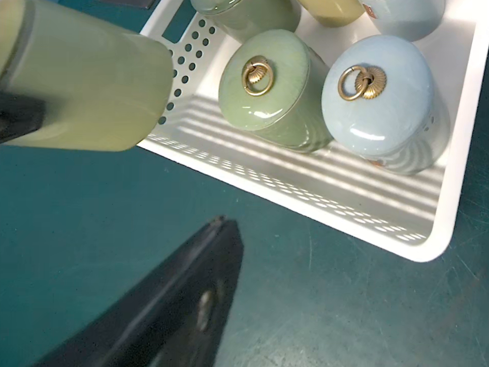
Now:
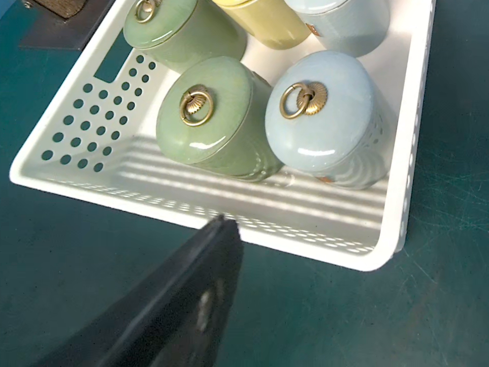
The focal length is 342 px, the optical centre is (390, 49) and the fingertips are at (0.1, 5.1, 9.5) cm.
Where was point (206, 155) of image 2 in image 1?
[265, 125]
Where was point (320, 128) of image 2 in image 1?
[378, 113]
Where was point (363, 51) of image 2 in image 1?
[417, 36]
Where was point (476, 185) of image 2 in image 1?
out of view
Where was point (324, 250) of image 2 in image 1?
[374, 234]
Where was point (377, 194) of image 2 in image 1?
[423, 183]
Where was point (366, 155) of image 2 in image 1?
[415, 143]
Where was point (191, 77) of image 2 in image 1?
[252, 47]
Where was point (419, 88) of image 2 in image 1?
[480, 82]
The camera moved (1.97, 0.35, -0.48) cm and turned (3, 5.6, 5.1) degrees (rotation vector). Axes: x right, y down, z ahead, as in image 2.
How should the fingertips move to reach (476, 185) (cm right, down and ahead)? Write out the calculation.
In image 1: out of view, so can't triangulate
Depth ≈ 27.0 cm
Right of the camera ≈ 6.8 cm
Down from the camera ≈ 10.0 cm
Offset = (right, down, depth) − fingertips = (6.8, 10.0, 27.0) − (0.1, 5.1, 9.5) = (6.7, 4.9, 17.5) cm
Is that point where the fingertips would close? no
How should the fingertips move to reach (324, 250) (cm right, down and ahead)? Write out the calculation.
In image 1: (374, 234)
Lens distortion: small
Corrected for the turn = (374, 234) rotated by (-3, -5.6, -5.1) degrees = (357, 262)
Parallax in x = 357 − 324 = 33 px
Pixels from centre = 357 − 390 = -33 px
Depth = (focal length × move right − pixels from centre × move ahead) ÷ parallax = (342 × 1.97 − (-33) × (-0.48)) ÷ 33 = (673.74 − 15.84) ÷ 33 = 657.9 ÷ 33 = 19.9 cm
Right of the camera ≈ -3.9 cm
Down from the camera ≈ 10.9 cm
Offset = (right, down, depth) − fingertips = (-3.9, 10.9, 19.9) − (0.1, 5.1, 9.5) = (-4.0, 5.8, 10.4) cm
Is that point where the fingertips would close? no
